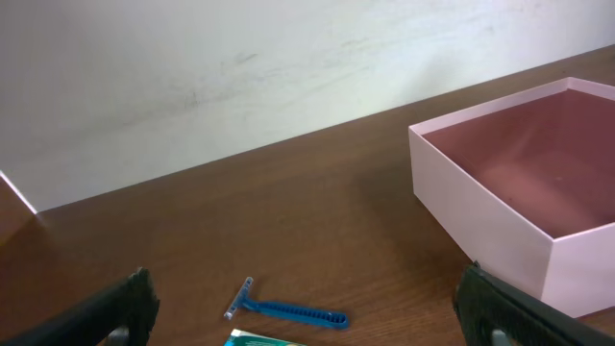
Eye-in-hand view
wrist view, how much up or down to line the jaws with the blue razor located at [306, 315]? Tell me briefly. Looks like 16.3 centimetres down.
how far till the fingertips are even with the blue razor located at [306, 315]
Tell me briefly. Looks like 12.3 centimetres.
